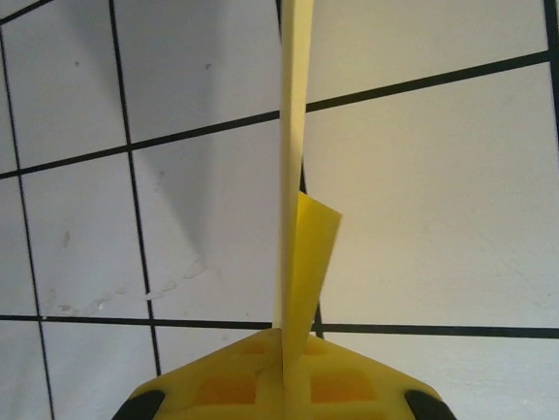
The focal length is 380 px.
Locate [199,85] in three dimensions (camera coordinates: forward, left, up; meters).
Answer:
(0.194, 0.041, 0.063)

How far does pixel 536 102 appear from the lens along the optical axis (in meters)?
0.138

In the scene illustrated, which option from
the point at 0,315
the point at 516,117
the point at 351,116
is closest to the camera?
the point at 516,117

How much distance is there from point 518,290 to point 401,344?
0.050m

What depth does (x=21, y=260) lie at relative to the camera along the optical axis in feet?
0.853

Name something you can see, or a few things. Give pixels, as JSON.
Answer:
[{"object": "yellow paper", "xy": [293, 149]}]

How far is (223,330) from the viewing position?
0.198 meters

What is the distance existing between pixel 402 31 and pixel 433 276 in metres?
0.100

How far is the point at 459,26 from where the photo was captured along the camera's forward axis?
14.6cm

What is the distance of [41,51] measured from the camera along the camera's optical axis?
9.34 inches

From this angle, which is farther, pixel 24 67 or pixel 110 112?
pixel 24 67

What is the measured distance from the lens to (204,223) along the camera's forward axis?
19.8 centimetres

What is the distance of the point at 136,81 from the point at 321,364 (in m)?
0.190

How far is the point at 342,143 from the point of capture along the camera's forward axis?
167 millimetres

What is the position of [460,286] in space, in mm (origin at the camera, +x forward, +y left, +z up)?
(153, -72, -30)

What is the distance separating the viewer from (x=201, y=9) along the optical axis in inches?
7.46

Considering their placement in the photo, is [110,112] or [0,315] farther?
[0,315]

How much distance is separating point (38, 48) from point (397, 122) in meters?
0.227
